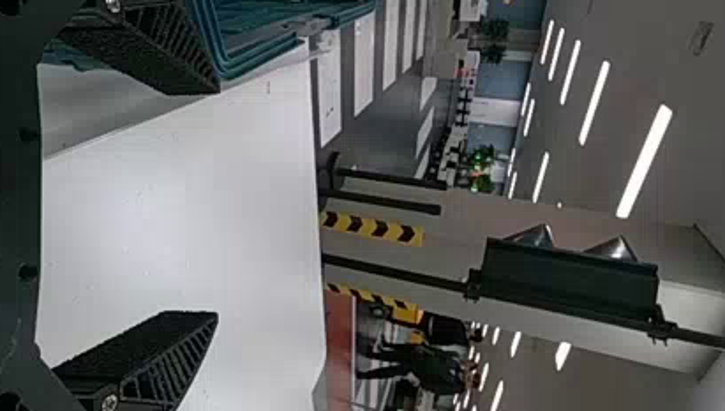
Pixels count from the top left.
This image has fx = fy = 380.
[request] Distance of point <32, 182> from the lens?
[reply] 0.13 m
[request] Checking: how far is point <701, 390> from my camera right now?
[reply] 2.42 m
[request] Please determine how far apart point <468, 242> and point <685, 108> are.
[reply] 2.33 m
[request] Compared with point <538, 316>, is point <600, 69> closer to the camera?
[reply] Nope
[request] Which is closest to the camera between point <468, 242> and point <685, 108>?
[reply] Point <468, 242>
